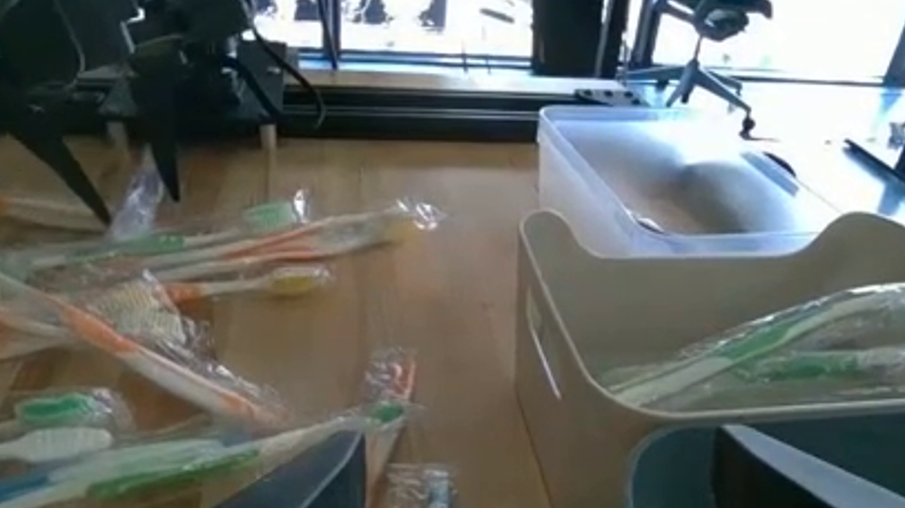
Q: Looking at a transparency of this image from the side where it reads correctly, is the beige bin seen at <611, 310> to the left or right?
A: right
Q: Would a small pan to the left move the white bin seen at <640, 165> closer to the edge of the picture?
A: yes
